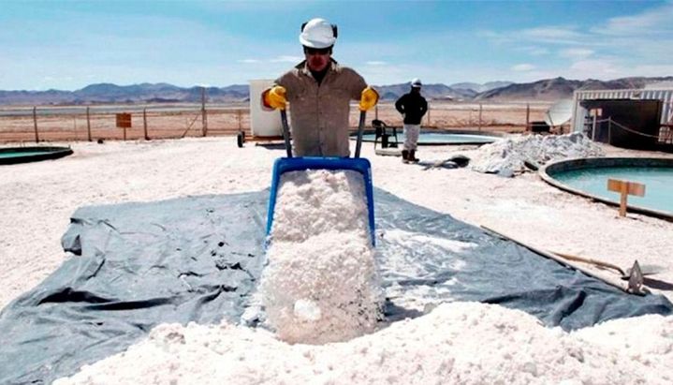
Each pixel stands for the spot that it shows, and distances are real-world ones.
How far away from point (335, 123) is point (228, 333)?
1766 mm

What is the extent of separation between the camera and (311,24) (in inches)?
135

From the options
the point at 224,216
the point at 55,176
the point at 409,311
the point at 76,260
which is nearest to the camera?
the point at 409,311

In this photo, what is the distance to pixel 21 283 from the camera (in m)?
4.04

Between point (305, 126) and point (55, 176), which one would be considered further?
point (55, 176)

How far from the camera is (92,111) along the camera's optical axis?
1956 inches

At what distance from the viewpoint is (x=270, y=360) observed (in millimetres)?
2352

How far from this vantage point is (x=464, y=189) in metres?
7.74

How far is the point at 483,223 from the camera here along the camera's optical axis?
585 cm

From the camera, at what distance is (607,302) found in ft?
11.6

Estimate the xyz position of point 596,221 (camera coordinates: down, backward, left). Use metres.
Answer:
(0.33, -5.94, -2.93)

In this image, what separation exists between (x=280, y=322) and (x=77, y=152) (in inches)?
468

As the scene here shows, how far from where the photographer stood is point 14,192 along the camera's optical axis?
760 cm

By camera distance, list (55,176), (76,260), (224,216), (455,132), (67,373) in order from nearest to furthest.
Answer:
(67,373), (76,260), (224,216), (55,176), (455,132)

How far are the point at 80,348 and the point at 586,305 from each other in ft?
10.3

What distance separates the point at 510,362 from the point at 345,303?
963 millimetres

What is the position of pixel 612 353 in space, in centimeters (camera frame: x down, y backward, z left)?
(75, -246, -129)

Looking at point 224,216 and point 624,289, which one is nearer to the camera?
point 624,289

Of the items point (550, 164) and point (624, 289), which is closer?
point (624, 289)

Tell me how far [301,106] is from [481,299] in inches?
73.3

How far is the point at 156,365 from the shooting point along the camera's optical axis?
227cm

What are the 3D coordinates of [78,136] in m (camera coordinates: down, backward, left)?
(-2.05, -19.22, 9.42)

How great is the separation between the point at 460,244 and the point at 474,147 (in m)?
8.74
